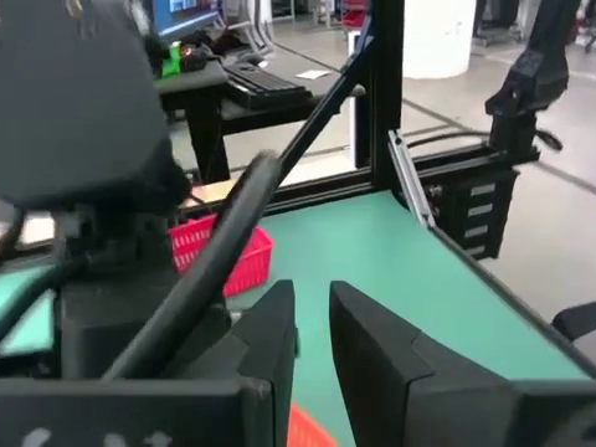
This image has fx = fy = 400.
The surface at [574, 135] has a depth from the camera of 259.3 cm.
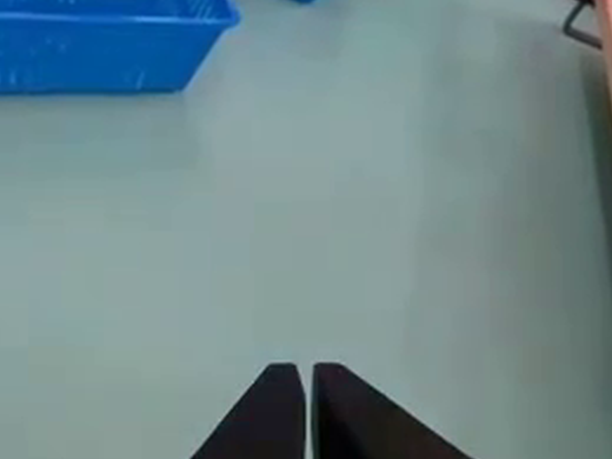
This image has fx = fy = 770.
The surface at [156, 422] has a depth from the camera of 29.1 cm.
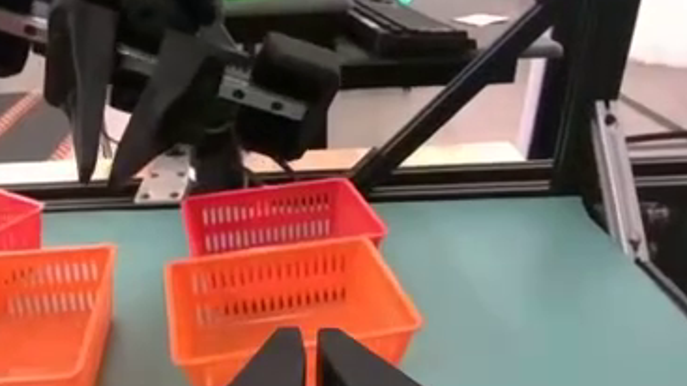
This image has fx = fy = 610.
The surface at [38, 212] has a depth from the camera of 50.0 cm.
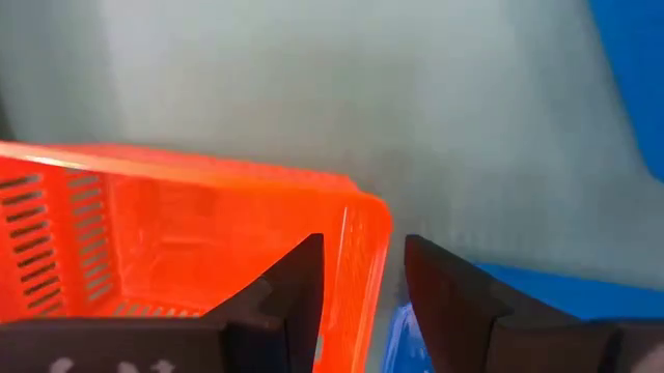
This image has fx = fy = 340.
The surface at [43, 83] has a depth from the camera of 16.8 cm.
